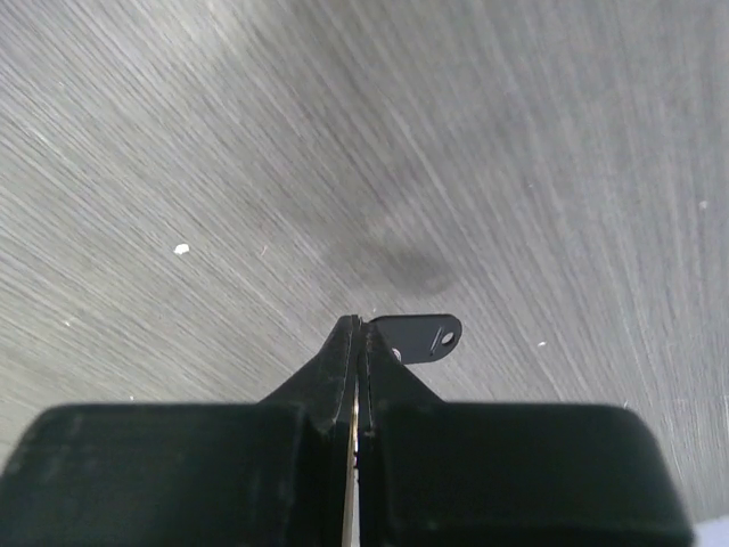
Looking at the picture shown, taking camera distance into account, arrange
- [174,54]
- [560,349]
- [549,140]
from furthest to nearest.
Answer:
[560,349] > [549,140] > [174,54]

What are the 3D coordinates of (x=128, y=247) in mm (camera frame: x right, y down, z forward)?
(-87, -9, 161)

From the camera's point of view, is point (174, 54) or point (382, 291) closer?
point (174, 54)

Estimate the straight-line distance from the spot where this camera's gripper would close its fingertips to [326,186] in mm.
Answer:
50

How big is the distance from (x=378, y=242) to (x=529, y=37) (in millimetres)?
84

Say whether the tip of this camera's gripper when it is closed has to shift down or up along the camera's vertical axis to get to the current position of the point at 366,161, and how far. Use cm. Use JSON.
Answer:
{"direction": "up", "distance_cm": 5.6}

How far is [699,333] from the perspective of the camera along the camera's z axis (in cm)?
23.3

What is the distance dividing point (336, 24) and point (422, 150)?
47mm

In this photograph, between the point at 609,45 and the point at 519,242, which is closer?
the point at 609,45

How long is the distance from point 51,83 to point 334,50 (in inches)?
3.16

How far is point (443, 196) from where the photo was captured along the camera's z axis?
0.535 ft

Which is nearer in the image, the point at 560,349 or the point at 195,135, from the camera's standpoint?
the point at 195,135

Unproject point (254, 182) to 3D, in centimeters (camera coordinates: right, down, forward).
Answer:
(-3.8, -3.0, 15.1)

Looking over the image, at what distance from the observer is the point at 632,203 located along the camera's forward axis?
0.571ft

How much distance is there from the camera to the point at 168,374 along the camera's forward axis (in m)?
0.208

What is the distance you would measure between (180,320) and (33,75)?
100 millimetres

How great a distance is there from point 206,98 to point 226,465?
12.6 centimetres

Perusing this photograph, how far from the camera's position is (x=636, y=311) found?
21.6 centimetres

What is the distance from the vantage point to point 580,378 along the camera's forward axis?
0.248m

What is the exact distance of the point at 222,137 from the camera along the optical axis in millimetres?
140

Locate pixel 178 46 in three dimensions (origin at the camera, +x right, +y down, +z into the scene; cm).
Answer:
(-5.2, -6.3, 12.2)

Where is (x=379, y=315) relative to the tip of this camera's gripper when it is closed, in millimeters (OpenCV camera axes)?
(9, 1, 49)

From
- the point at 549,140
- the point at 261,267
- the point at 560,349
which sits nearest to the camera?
the point at 549,140

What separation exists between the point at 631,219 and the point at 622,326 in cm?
6.8

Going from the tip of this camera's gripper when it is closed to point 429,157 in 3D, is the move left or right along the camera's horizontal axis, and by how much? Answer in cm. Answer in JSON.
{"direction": "right", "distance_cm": 2.5}

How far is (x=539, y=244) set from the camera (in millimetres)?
183

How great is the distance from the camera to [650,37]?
0.135m
